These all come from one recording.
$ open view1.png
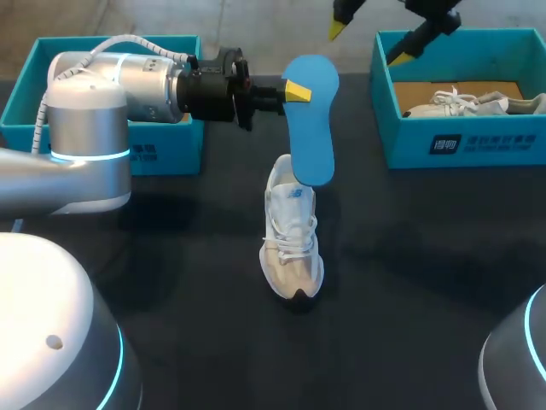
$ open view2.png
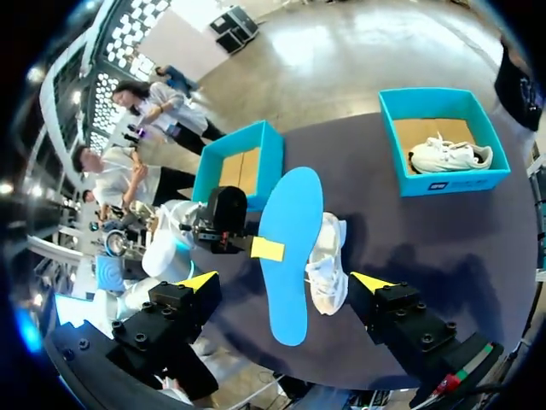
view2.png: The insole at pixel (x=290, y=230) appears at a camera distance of 8.9in.
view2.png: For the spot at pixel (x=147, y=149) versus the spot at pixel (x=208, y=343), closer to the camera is the spot at pixel (x=208, y=343).
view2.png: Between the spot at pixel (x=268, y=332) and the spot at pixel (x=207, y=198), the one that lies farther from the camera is the spot at pixel (x=207, y=198).
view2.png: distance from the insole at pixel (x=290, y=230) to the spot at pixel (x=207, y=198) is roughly 26.3in
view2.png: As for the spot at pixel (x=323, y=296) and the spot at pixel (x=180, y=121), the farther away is the spot at pixel (x=180, y=121).
